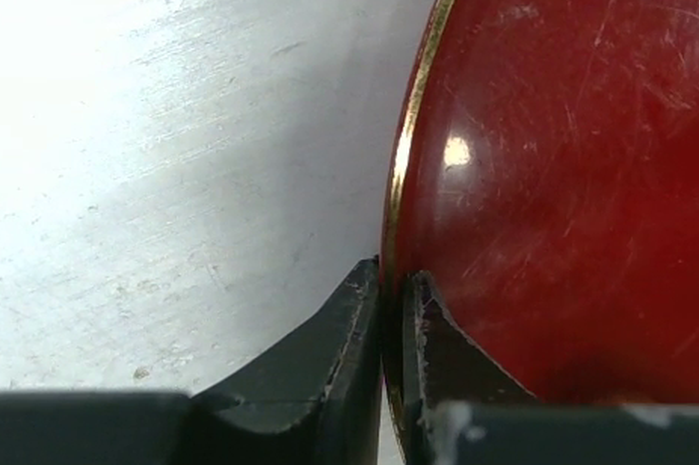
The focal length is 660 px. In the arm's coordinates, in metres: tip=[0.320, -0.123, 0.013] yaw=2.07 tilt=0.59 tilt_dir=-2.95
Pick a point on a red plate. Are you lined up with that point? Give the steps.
Red plate: at (628, 136)
Where the gripper would land: (392, 273)
Error right in the picture ≈ 0.055 m
Error up in the picture ≈ 0.032 m
Picture right, in the arm's axes = (cos(yaw), sin(yaw)) = (cos(2.07), sin(2.07)) = (-0.479, 0.878)
Picture up, in the arm's axes = (-sin(yaw), cos(yaw)) = (-0.878, -0.479)
Move = error right × picture right + error up × picture up = 0.055 × (-0.479, 0.878) + 0.032 × (-0.878, -0.479) = (-0.054, 0.033) m
New position = tip + move = (0.320, -0.123) + (-0.054, 0.033) = (0.266, -0.090) m
Distance to move = √((-0.054)² + 0.033²) = 0.063 m
Lined up (within 0.02 m)? 0.063 ≥ 0.02, so no
